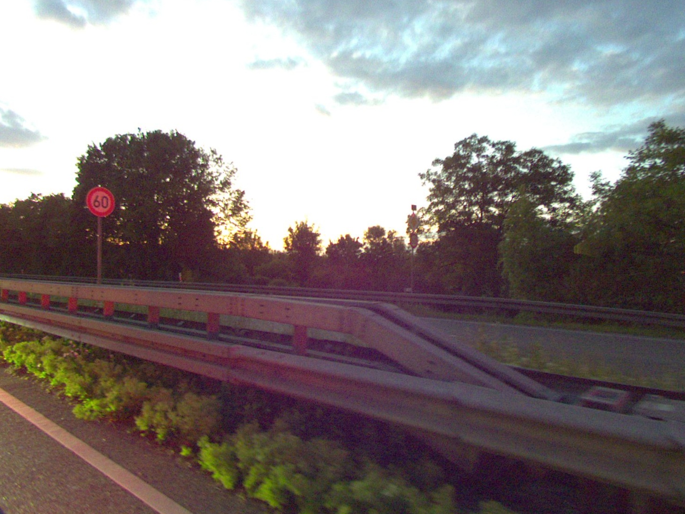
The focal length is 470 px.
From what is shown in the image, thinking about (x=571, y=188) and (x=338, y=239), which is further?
(x=338, y=239)

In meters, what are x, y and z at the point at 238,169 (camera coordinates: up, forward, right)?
(6.69, 36.52, -8.19)

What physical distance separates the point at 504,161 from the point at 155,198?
2527 cm

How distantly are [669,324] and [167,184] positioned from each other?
28.9 meters

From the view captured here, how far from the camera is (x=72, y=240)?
41025mm

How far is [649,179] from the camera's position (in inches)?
676

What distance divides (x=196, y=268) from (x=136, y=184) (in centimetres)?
742

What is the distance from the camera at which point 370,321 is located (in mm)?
14844

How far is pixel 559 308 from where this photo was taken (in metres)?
14.0

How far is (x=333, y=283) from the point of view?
3670cm

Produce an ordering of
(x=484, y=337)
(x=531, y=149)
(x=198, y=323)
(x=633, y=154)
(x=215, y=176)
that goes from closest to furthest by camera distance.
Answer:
1. (x=198, y=323)
2. (x=484, y=337)
3. (x=633, y=154)
4. (x=531, y=149)
5. (x=215, y=176)

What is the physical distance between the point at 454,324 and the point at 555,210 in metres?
22.0

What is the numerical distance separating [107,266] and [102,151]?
9398 mm

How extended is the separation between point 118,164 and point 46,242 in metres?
20.8

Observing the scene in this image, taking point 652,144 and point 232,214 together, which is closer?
point 652,144

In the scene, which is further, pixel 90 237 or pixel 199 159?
pixel 90 237

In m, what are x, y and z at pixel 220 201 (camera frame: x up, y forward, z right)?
(3.87, 33.11, -8.71)

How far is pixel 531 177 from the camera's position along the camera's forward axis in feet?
104

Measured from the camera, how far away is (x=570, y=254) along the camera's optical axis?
1765 centimetres

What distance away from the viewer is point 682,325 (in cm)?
1207

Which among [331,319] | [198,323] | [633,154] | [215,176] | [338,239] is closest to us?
[198,323]

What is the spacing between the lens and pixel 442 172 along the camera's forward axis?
35.0 meters

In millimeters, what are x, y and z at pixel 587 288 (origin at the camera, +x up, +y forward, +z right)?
(-1100, 16741, 8706)
